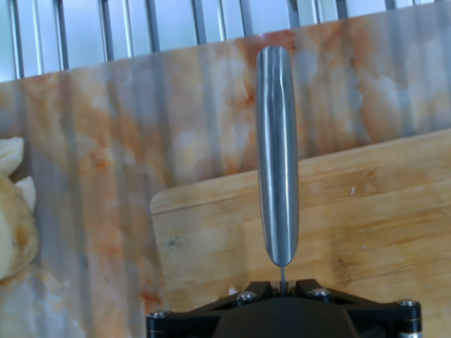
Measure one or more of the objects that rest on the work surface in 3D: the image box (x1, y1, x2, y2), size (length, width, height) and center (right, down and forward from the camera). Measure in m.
cut bread piece: [15, 177, 37, 212], [0.025, 0.011, 0.019], [-0.155, 0.021, 0.377] m

